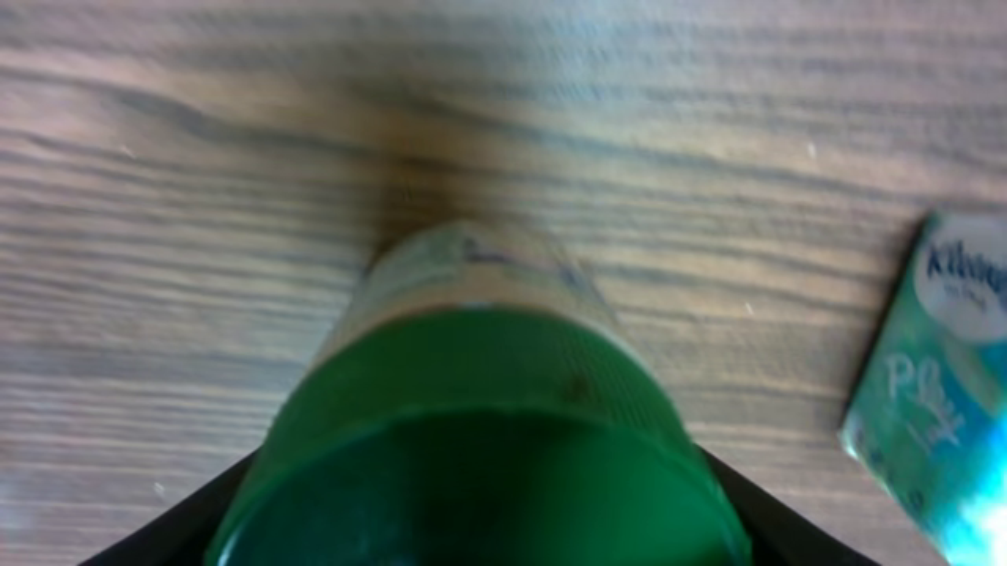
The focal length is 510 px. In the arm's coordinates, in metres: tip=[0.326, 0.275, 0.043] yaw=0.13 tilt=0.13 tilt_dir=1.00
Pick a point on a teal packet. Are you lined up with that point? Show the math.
Teal packet: pixel (924, 426)
Going straight down, the gripper lands at: (484, 351)
Offset right in the image ≈ 0.107 m
Offset up in the image ≈ -0.010 m
Image right, in the arm's axes = (cos(yaw), sin(yaw)) = (cos(0.13), sin(0.13)) = (0.992, 0.130)
Image up, in the arm's axes = (-sin(yaw), cos(yaw)) = (-0.130, 0.992)
Move = offset right × image right + offset up × image up = 0.107 × (0.992, 0.130) + (-0.010) × (-0.130, 0.992) = (0.107, 0.004) m
Target = tip + move = (0.326, 0.275) + (0.107, 0.004) = (0.433, 0.279) m
Length of the move = √(0.107² + 0.004²) = 0.107 m
Lined up (within 0.02 m)? 0.107 ≥ 0.02, so no
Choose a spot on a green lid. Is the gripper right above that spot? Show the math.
Green lid: pixel (477, 445)
Going straight down, the gripper lands at: (484, 351)
Offset right in the image ≈ -0.005 m
Offset up in the image ≈ 0.025 m (measured parallel to the ground, though from here the point appears below the landing spot)
Image right, in the arm's axes = (cos(yaw), sin(yaw)) = (cos(0.13), sin(0.13)) = (0.992, 0.130)
Image up, in the arm's axes = (-sin(yaw), cos(yaw)) = (-0.130, 0.992)
Move = offset right × image right + offset up × image up = -0.005 × (0.992, 0.130) + 0.025 × (-0.130, 0.992) = (-0.008, 0.024) m
Target = tip + move = (0.326, 0.275) + (-0.008, 0.024) = (0.318, 0.299) m
Length of the move = √((-0.008)² + 0.024²) = 0.025 m
Lined up (within 0.02 m)? 0.025 ≥ 0.02, so no
